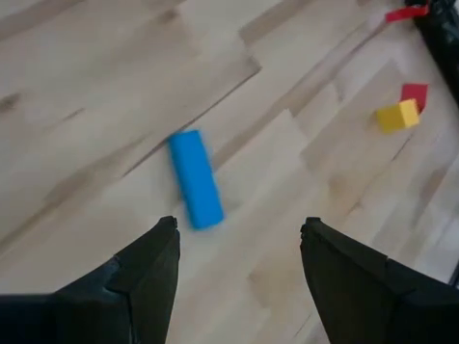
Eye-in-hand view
Input: Were the wrist camera rolled upside down about its lens axis, would the yellow block at (397,117) show up to the right or left of the blue block at (189,155)?
Output: left
Input: Suppose the blue block at (189,155) and the red block at (415,91) traded spots. Would the blue block at (189,155) then be farther from the camera than the red block at (415,91)?
Output: yes
Input: To touch the blue block at (189,155), would the camera have to travel farther than the red block at (415,91) is from it?
Output: no
Input: If the arm carries something sideways from the red block at (415,91) to the blue block at (189,155), which direction does it move across the picture, right or left?
Output: left
Input: Which side border of the image, right or left, has less space between it and the red block at (415,91)?
Output: right
